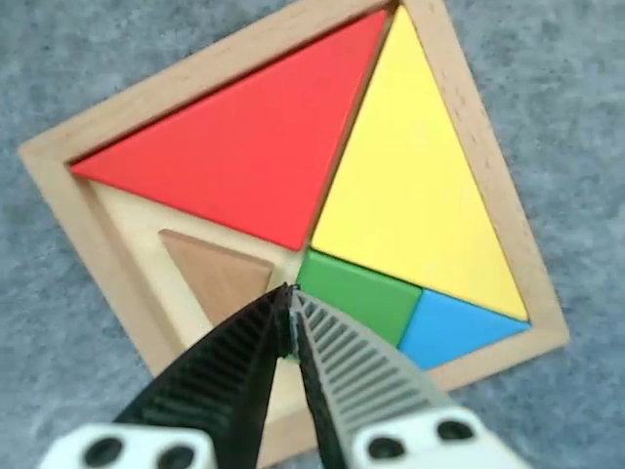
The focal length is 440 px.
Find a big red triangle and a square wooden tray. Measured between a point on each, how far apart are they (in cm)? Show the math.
Big red triangle: at (244, 156), depth: about 12.0 cm
Square wooden tray: at (78, 220), depth: about 12.6 cm
Difference across the image: about 5.1 cm
Depth difference = 12.6 - 12.0 = 0.6 cm
Distance = sqrt(difference across the image^2 + depth difference^2) = sqrt(5.1^2 + 0.6^2) = 5.1 cm
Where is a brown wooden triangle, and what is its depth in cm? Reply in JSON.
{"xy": [220, 274], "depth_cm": 12.9}
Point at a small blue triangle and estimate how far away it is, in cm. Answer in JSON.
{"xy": [454, 328], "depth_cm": 12.9}
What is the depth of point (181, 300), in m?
0.137
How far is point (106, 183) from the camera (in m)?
0.124
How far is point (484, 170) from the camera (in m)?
0.121
